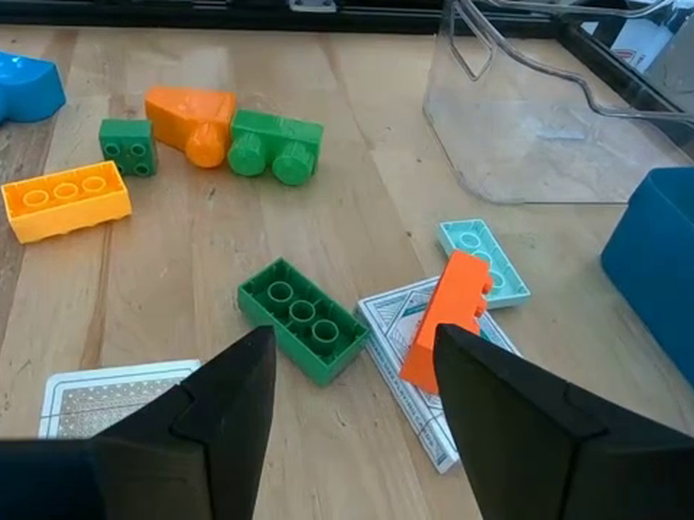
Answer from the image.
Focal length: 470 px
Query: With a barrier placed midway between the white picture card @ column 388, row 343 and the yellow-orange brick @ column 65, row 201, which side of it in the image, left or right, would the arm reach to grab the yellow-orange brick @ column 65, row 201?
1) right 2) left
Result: 2) left
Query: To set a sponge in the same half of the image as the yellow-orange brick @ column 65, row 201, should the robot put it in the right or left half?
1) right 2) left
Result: 2) left
